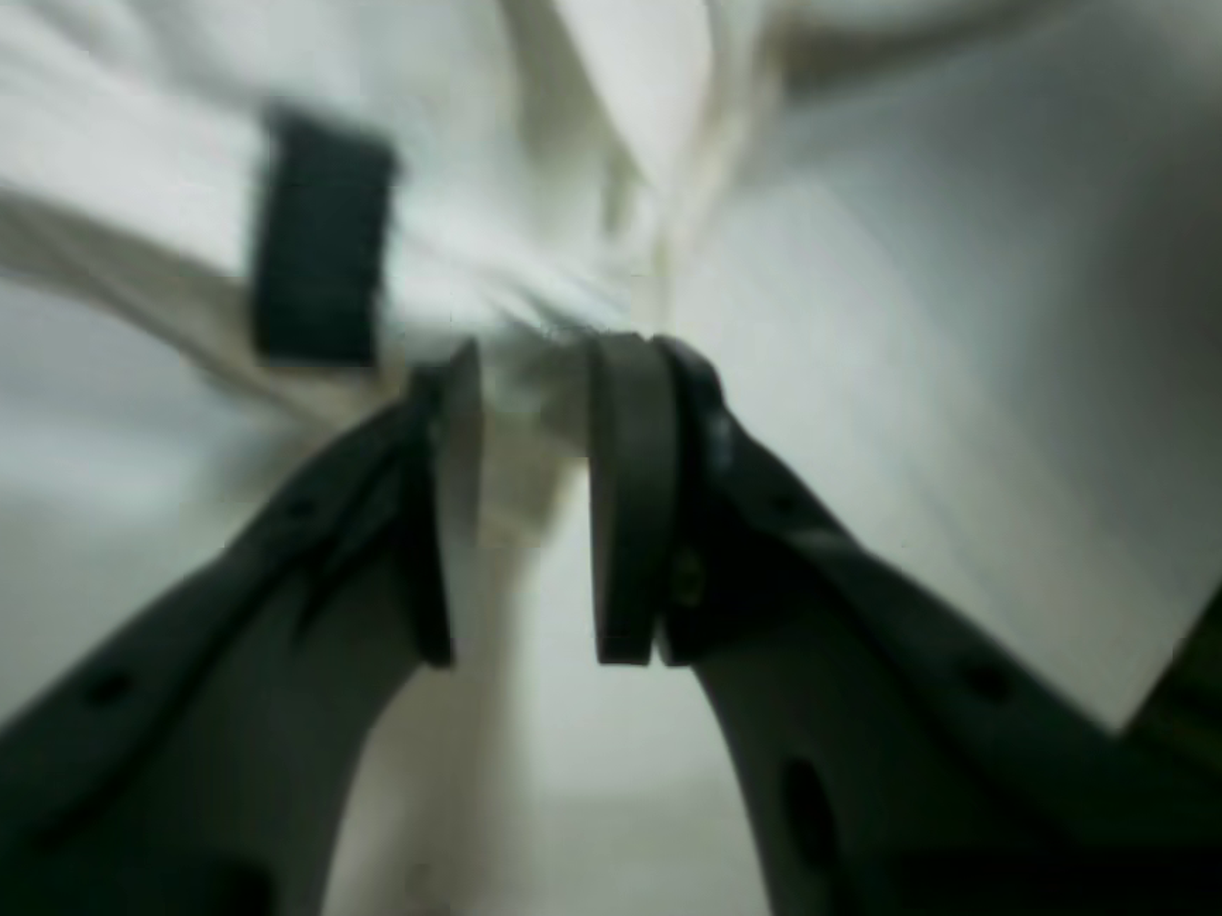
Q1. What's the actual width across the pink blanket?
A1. The camera can't see the pink blanket from here.

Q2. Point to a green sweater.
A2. I can't spot any green sweater.

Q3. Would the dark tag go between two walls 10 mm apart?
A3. No.

